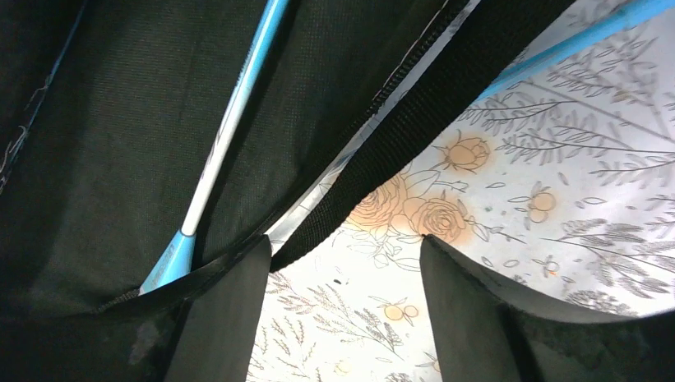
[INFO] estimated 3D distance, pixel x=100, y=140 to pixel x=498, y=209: 226 millimeters
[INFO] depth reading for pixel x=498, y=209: 181 millimeters
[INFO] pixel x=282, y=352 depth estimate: 253 millimeters
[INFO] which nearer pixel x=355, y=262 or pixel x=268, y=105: pixel x=268, y=105
